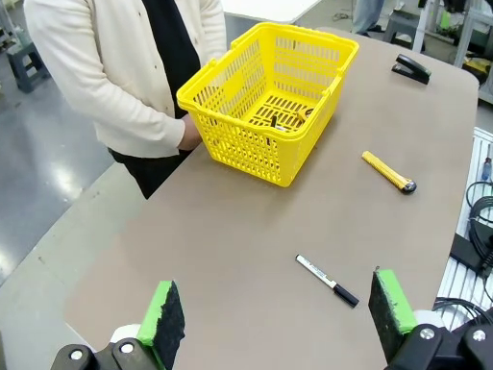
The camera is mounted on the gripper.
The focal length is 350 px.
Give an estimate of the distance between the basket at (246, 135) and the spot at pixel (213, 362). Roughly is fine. roughly 15 inches
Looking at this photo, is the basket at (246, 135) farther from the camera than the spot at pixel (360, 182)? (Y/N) N
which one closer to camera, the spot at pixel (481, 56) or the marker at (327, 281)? the marker at (327, 281)
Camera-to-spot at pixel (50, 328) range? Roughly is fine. roughly 56 inches
